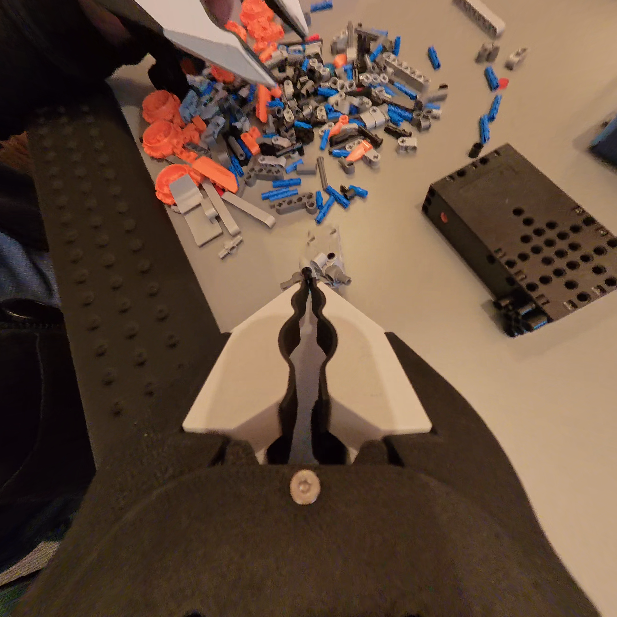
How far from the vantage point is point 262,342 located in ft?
0.29

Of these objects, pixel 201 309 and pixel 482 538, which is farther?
pixel 201 309

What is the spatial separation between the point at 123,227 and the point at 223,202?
3.23 inches

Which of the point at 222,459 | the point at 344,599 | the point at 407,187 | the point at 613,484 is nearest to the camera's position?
the point at 344,599

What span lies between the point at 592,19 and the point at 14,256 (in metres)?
0.52

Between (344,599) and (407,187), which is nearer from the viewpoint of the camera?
(344,599)

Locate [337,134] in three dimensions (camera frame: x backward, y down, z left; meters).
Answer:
(-0.214, -0.145, -0.024)

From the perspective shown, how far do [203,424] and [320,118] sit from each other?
0.857ft

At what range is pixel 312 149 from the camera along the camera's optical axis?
224 mm

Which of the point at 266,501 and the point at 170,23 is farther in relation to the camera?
the point at 170,23

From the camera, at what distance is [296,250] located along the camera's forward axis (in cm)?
19.7

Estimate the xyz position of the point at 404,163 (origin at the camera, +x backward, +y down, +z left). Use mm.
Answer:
(-204, -115, -75)

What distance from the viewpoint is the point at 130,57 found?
9.97 inches

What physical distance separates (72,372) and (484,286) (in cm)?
31.4

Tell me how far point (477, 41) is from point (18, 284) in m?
0.44

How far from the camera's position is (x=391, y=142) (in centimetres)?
21.2

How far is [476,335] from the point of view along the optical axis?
0.16m

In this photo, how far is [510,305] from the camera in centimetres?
14.7

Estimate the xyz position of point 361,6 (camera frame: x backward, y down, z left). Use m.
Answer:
(-0.268, -0.315, -0.055)

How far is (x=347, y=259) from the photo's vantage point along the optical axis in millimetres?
188

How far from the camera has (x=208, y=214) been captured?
0.20m

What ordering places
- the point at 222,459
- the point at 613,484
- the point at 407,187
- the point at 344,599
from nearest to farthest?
the point at 344,599
the point at 222,459
the point at 613,484
the point at 407,187

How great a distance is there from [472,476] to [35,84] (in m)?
0.45
